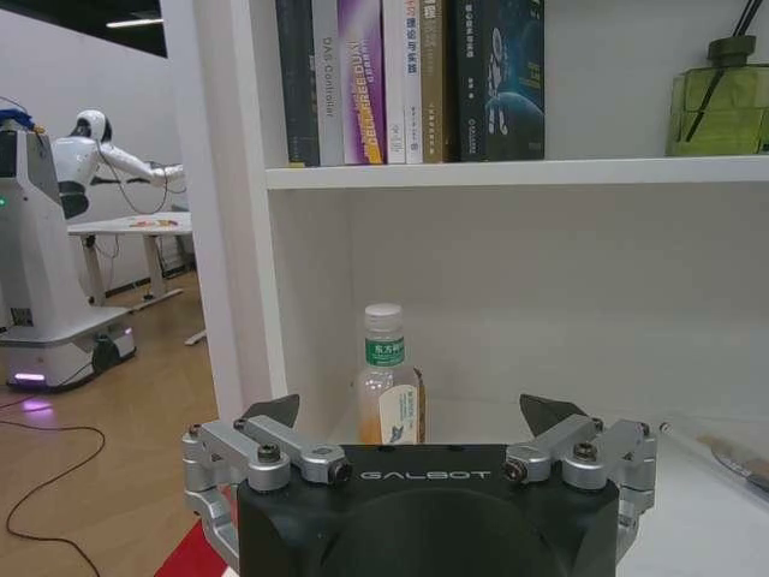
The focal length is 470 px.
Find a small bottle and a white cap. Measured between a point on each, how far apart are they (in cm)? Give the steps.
Small bottle: pixel (391, 387), depth ~ 48.2 cm
White cap: pixel (382, 317), depth ~ 47.2 cm
Difference in the image plane ~ 7.2 cm
Depth difference = 48.2 - 47.2 = 1.0 cm
Straight-line distance = sqrt(difference in the image plane**2 + depth difference**2) = sqrt(7.2**2 + 1.0**2) = 7.3 cm
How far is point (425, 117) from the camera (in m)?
0.42
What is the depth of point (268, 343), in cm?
47.3
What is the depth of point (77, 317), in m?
2.53
